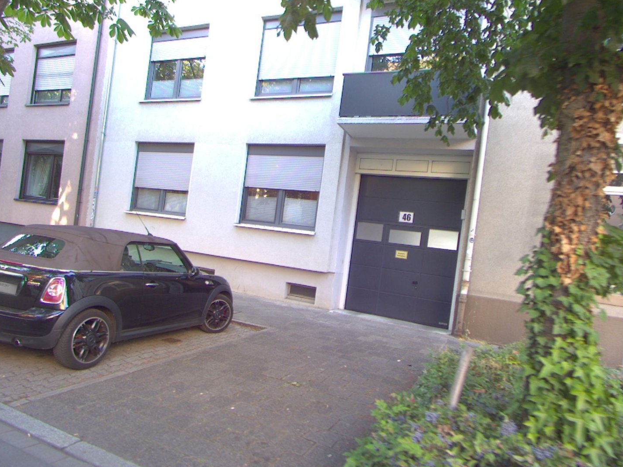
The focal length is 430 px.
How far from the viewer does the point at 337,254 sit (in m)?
9.40

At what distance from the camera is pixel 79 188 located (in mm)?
12717

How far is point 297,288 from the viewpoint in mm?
9931

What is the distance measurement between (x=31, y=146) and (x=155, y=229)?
20.7 ft

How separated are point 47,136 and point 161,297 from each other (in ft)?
36.6

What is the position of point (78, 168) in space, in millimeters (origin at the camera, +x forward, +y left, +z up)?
(13070, 7017, 1892)

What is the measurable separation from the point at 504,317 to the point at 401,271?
7.61 feet

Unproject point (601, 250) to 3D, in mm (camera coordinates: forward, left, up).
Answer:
(2448, -1662, -95)

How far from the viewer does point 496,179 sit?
26.7ft

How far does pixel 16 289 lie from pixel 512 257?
7.58 meters

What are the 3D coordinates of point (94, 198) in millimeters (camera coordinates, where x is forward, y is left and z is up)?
(12431, 6231, 974)

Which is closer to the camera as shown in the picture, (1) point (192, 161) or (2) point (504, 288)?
(2) point (504, 288)

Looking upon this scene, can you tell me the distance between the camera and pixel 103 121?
12.5m

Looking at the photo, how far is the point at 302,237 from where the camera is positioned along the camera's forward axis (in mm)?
9661

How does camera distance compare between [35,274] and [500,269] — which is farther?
[500,269]

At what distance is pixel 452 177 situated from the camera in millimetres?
8946

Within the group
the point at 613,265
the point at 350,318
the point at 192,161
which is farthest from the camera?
the point at 192,161

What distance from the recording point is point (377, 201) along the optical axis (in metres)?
9.71

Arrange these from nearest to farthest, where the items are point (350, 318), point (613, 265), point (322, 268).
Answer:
1. point (613, 265)
2. point (350, 318)
3. point (322, 268)

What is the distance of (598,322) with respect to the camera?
8.08 ft

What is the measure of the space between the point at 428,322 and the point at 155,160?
825 centimetres

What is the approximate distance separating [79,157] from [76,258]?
9.91m

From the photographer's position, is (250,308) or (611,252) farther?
(250,308)
